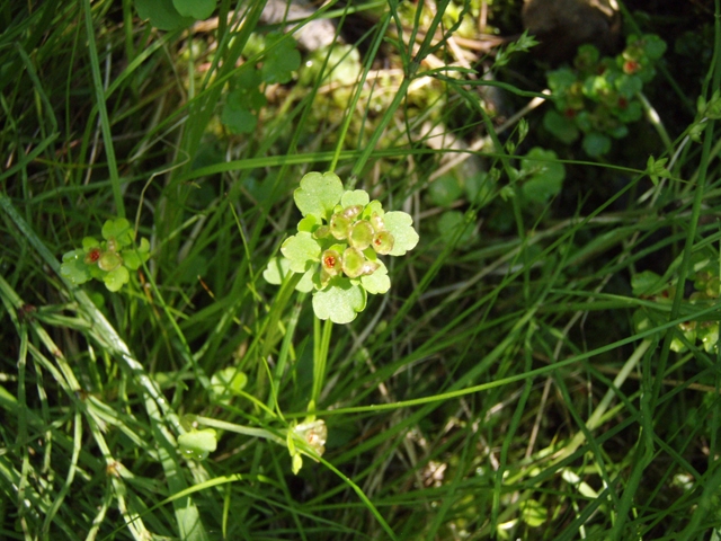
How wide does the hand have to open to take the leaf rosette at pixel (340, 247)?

roughly 1.1 inches

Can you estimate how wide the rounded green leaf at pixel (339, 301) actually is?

About 0.5 inches, judging by the image.

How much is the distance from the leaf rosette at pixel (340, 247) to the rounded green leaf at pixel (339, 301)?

Best guess: 0.5 inches.

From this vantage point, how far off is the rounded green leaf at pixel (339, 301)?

Around 8.8 inches.

